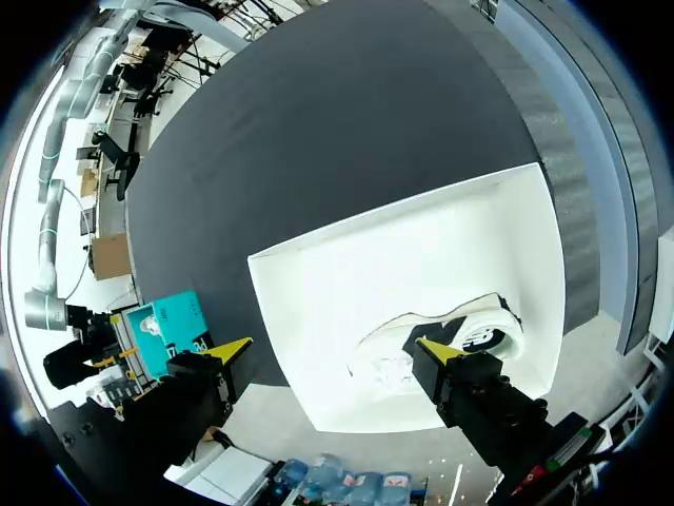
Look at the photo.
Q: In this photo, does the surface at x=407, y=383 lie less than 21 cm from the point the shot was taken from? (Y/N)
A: N.
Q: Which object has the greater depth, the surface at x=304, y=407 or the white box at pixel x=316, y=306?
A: The white box at pixel x=316, y=306, by depth.
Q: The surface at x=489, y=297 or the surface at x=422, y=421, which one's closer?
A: The surface at x=422, y=421 sits closer.
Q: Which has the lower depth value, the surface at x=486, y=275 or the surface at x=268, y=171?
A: The surface at x=486, y=275.
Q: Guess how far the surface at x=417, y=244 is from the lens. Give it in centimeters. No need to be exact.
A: Roughly 34 cm.
